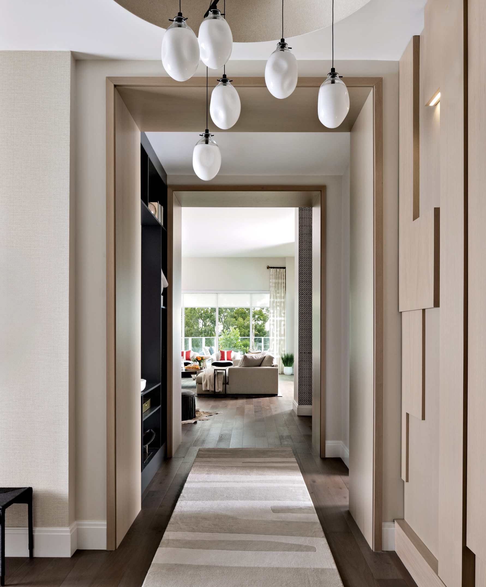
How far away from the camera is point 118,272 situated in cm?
254

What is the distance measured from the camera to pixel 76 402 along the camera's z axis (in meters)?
2.48

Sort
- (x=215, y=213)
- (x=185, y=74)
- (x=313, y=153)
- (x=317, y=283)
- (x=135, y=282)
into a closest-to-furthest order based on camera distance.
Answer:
(x=185, y=74) < (x=135, y=282) < (x=313, y=153) < (x=317, y=283) < (x=215, y=213)

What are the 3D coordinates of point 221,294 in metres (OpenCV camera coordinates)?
(-0.57, 0.03, 12.45)

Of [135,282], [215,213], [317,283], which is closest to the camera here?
[135,282]

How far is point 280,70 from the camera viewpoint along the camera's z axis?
1456mm

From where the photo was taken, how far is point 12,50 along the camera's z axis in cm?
241

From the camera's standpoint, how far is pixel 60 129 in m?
2.43

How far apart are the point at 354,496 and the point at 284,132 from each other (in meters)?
2.52

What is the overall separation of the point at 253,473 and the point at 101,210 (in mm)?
2427

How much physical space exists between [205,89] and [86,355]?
5.12ft

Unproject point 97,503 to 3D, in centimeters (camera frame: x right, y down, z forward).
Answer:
(-77, 111, 245)

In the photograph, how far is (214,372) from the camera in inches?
336

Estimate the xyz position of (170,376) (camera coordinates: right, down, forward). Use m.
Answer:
(-0.66, 0.76, 4.23)

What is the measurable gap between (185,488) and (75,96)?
267cm

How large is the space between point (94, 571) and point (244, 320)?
10.2 metres

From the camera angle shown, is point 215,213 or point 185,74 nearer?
point 185,74

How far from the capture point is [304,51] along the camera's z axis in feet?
7.85

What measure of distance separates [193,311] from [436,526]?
418 inches

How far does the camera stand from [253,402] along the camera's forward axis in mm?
7758

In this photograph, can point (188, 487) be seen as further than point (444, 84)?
Yes

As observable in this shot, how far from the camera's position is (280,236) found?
9.15 meters

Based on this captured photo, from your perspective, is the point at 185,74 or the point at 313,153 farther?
the point at 313,153
